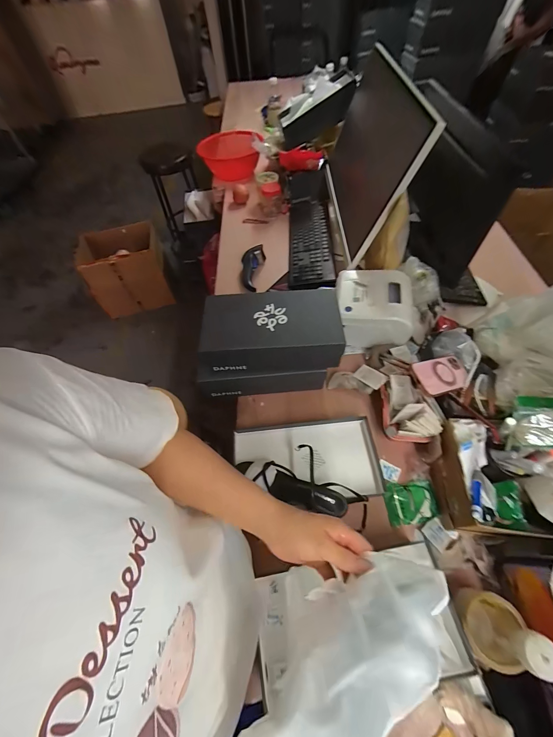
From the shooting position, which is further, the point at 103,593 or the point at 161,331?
the point at 161,331

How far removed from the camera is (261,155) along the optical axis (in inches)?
46.23

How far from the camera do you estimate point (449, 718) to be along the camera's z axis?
415 millimetres

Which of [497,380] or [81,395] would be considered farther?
[497,380]

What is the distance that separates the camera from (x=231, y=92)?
210.0cm

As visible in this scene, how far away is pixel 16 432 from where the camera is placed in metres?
0.172

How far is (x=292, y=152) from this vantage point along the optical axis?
100.4cm

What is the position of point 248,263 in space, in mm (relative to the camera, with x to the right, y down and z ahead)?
(-91, -345, 923)

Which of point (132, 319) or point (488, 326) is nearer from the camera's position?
point (488, 326)

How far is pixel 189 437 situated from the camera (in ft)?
1.231

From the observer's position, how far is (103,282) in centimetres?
153.3

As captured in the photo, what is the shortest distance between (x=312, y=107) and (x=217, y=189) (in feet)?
1.630

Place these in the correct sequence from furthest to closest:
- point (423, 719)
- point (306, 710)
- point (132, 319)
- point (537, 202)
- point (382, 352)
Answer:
point (132, 319) > point (537, 202) > point (382, 352) > point (423, 719) > point (306, 710)

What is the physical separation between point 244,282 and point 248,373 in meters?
0.419

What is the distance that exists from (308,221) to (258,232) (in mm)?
214

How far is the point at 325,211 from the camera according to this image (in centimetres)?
107.5

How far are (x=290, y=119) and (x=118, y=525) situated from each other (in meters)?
1.432

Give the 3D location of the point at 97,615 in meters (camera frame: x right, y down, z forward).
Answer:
(-0.109, 0.150, 0.171)

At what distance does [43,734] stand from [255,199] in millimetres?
1392

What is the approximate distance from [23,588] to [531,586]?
25.22 inches

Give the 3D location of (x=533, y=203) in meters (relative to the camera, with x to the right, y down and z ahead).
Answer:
(1.148, -0.738, 1.264)

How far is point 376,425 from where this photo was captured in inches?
25.49

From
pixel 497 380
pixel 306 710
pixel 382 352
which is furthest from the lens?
pixel 382 352
